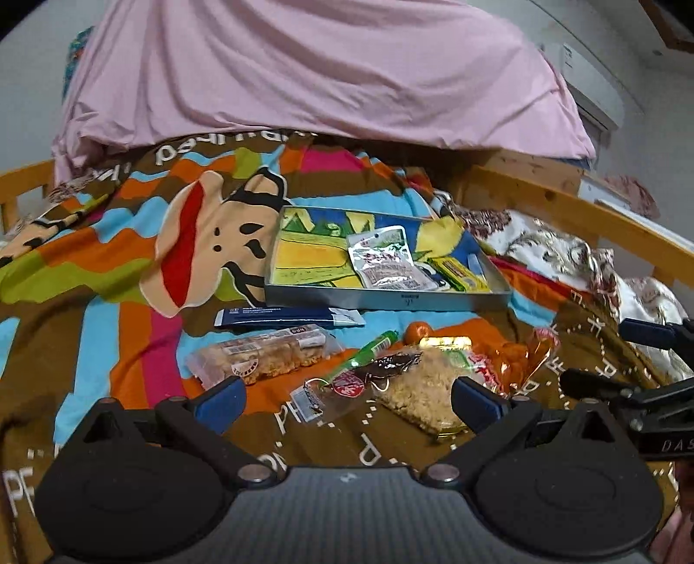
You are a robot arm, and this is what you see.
Q1. Locate a green tube and estimate the distance from the camera (cm).
A1. (369,349), 34.1cm

Q2. Find the dark blue bar. Give the pixel, then the depth in cm.
A2. (286,317), 37.1cm

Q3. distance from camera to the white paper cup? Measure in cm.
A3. White paper cup not found

Q4. The orange-wrapped pack at (521,360) and pixel (186,79): how much farther off is the second one? Measure in cm.
A4. 30.8cm

Q5. How far apart are the pink sheet at (330,69) and pixel (498,61) in real space, point to point? Measure in cm.
A5. 47.4cm

